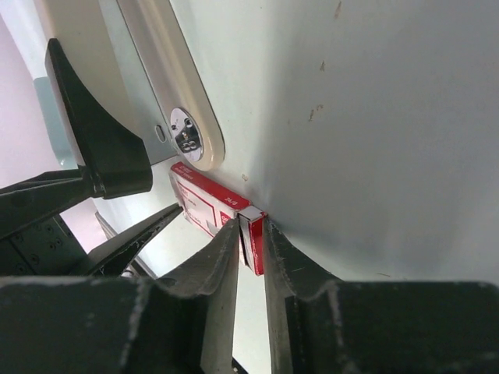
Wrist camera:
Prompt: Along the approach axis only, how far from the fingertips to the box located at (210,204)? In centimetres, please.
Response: Still 1.4 centimetres.

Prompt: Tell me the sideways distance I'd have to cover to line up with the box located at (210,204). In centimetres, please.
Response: Roughly 2.1 centimetres left for the box located at (210,204).

